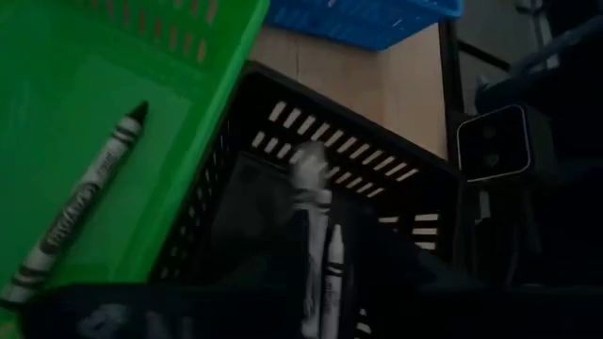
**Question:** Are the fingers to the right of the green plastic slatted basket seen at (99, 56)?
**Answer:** Yes

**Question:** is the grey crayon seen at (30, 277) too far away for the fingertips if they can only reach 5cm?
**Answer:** Yes

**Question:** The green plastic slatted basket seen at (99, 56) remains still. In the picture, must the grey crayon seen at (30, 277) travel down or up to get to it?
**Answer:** Up

